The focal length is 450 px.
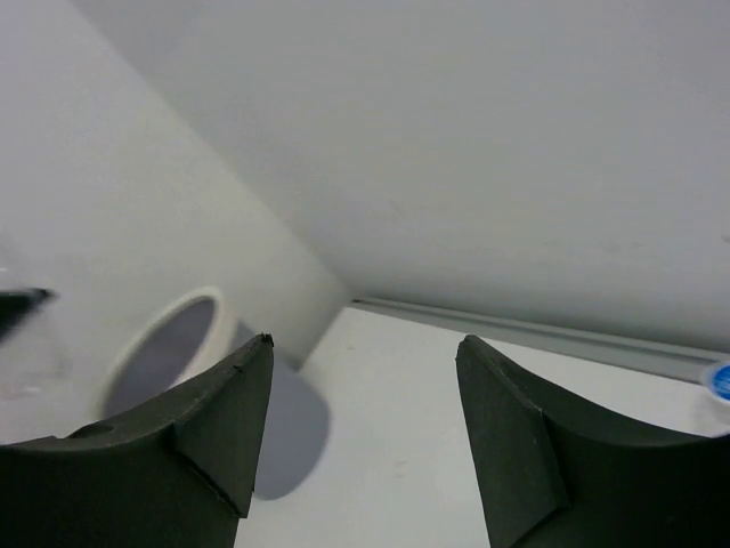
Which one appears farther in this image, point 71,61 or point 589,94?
point 71,61

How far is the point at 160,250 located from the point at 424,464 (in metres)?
0.589

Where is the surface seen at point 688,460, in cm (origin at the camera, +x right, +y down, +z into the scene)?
(3.1, 1.8, 4.4)

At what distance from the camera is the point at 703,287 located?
0.441m

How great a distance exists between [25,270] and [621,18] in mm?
827

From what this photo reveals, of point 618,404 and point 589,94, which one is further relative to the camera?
point 618,404

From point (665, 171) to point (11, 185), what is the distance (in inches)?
33.52

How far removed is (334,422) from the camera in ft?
2.423

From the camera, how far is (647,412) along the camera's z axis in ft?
1.527

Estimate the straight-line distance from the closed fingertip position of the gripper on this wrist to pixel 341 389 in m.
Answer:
0.661

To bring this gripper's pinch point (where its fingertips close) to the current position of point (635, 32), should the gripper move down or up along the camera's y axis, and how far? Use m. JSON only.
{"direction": "up", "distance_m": 0.194}

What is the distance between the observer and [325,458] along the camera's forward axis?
0.697 metres

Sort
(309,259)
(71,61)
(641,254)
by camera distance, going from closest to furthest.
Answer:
1. (641,254)
2. (71,61)
3. (309,259)

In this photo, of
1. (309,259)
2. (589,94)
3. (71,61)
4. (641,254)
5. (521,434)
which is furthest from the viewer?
(309,259)

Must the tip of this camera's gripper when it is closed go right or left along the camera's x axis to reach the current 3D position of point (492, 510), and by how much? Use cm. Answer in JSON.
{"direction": "right", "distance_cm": 3.2}

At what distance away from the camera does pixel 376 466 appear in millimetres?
628

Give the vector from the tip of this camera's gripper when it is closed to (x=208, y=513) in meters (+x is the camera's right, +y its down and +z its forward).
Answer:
(-0.030, 0.025, -0.060)

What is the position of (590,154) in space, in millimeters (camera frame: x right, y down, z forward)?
(197, -113, 404)

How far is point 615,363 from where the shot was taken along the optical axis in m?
0.528

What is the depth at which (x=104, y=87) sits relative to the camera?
2.424ft

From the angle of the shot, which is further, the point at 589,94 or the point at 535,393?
the point at 589,94

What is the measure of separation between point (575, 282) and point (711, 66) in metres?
0.292

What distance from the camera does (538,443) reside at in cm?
7.7

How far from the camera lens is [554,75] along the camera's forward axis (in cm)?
36.8

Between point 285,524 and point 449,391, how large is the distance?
1.024 ft

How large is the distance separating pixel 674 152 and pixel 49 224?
83.4 cm

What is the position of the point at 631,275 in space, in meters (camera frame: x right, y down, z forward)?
(0.282, -0.004, 0.487)
